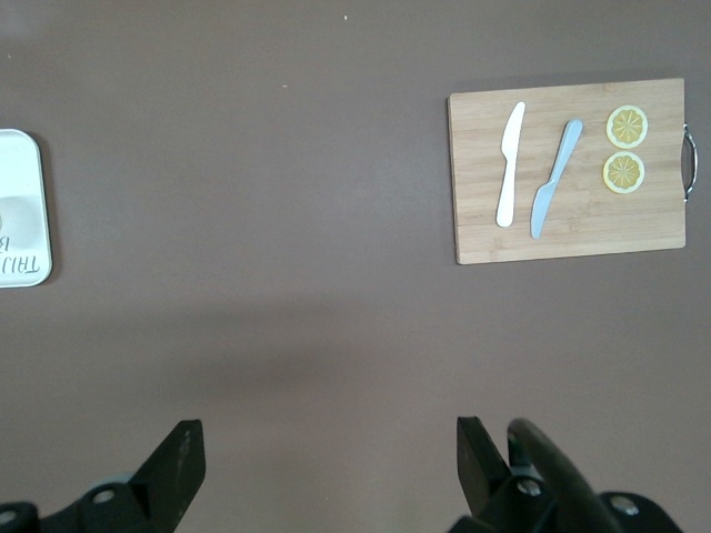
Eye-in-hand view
- Guess how far the point at (x=62, y=39) is from the lens.
Options: 295 mm | 147 mm | 1191 mm | 593 mm
- 593 mm
- Report the depth value at the point at (x=276, y=329).
Options: 1099 mm | 1927 mm | 627 mm
- 627 mm
- the camera and the point at (x=581, y=102) more than 310 mm apart?
Options: No | Yes
- Yes
- Could you tell me how far apart the point at (x=80, y=249) and the point at (x=363, y=48) really are?
Options: 808 mm | 496 mm
- 496 mm
